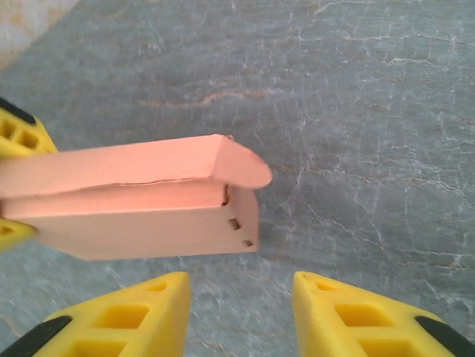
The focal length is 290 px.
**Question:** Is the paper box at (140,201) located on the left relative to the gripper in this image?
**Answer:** Yep.

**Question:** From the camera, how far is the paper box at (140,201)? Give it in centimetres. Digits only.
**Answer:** 14.3

